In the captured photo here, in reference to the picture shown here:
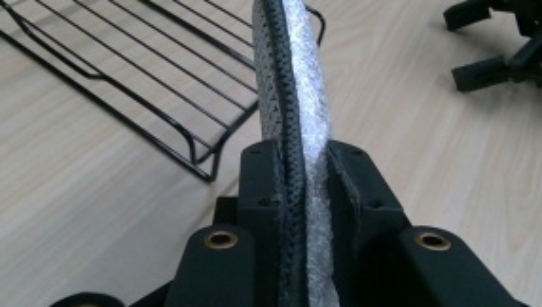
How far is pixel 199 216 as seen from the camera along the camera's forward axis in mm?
233

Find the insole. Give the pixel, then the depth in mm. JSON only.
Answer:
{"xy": [294, 65], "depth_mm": 123}

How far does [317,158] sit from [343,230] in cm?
2.4

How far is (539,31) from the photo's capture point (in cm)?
33.1

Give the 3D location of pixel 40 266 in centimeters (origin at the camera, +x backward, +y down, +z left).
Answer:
(-19.7, 5.5, 11.2)

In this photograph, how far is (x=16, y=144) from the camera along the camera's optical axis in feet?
0.766

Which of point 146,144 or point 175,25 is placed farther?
point 175,25

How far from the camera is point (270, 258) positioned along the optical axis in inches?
3.13

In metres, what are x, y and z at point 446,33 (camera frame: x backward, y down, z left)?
(-0.422, -0.124, -0.180)

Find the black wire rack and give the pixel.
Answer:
(99, 27)

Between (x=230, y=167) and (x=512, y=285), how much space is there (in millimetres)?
188

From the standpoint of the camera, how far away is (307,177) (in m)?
0.098

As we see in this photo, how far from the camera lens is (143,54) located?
301 mm

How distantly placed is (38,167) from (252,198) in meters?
0.194

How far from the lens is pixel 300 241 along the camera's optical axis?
0.293 feet

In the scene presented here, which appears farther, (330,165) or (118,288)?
(118,288)

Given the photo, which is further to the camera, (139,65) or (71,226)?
(139,65)

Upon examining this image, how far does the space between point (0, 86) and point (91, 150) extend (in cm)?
7.8

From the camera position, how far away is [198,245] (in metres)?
0.070
